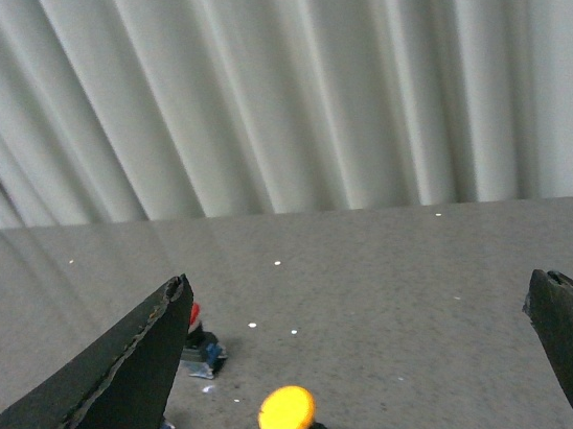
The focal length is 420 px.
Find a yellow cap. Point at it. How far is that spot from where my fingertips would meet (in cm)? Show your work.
Where the fingertips would meet: pixel (345, 286), depth: about 10.0 cm
Yellow cap: pixel (288, 409), depth: about 27.8 cm
Forward = object depth - fingertip depth = 27.8 - 10.0 = 17.8 cm
Right of the fingertips: about -2.5 cm
Down from the fingertips: about 12.3 cm
Total distance = sqrt(forward^2 + right^2 + down^2) = sqrt(17.8^2 + (-2.5)^2 + 12.3^2) = 21.8 cm
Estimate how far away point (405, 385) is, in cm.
35.6
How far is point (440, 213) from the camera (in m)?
0.586
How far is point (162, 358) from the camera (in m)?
0.084
